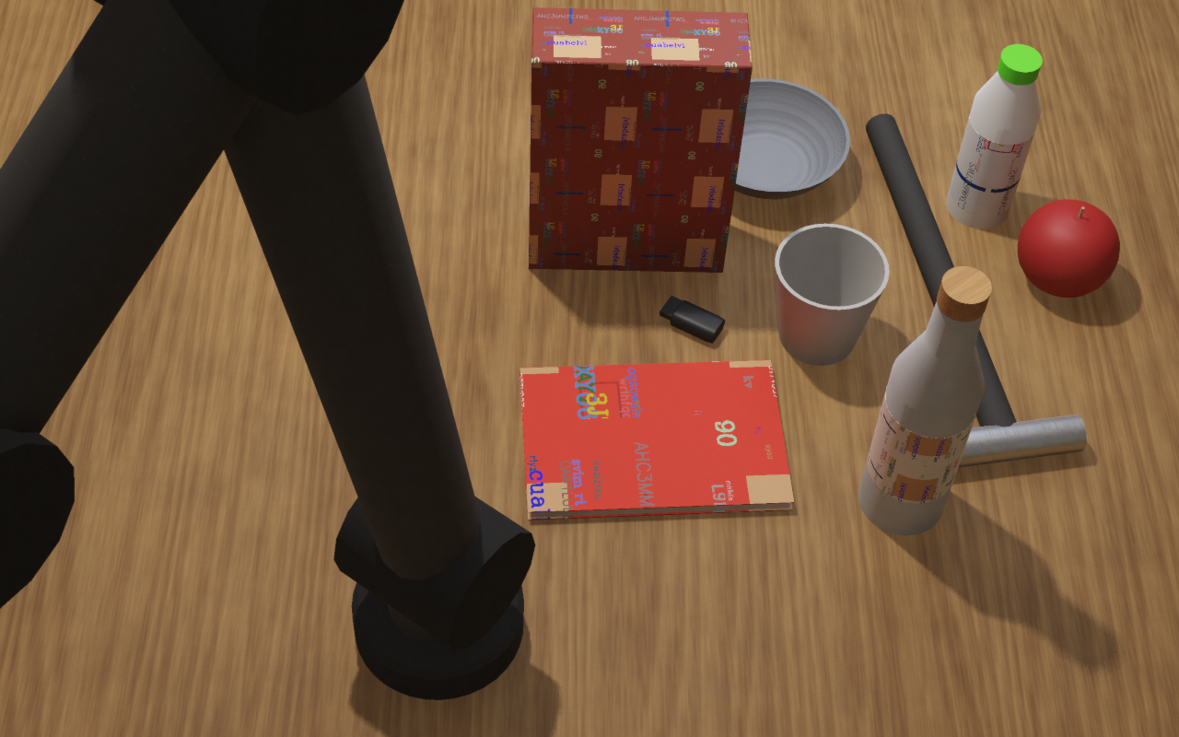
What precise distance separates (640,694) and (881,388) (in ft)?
1.02

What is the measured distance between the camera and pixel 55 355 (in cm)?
67.3

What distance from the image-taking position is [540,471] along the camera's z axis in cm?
126.3

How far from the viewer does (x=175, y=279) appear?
1372 mm

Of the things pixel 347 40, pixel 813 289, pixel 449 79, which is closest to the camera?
pixel 347 40

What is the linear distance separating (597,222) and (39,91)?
0.49 m

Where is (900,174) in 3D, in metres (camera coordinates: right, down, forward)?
(0.246, -0.153, 1.434)

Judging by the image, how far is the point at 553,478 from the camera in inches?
49.61

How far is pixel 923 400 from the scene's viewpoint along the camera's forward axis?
1.14 metres

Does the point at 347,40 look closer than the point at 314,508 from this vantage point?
Yes

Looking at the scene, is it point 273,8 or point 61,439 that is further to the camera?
point 61,439

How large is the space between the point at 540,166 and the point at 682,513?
0.884 ft

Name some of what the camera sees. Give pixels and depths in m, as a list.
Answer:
- bottle (997,141): 1.360 m
- box (635,137): 1.281 m

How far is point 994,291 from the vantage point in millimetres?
1395

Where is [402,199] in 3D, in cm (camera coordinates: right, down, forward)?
(-14.7, -13.3, 143.2)

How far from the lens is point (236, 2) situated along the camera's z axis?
2.045 feet

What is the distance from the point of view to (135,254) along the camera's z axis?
0.67m

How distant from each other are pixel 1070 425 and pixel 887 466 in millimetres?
165
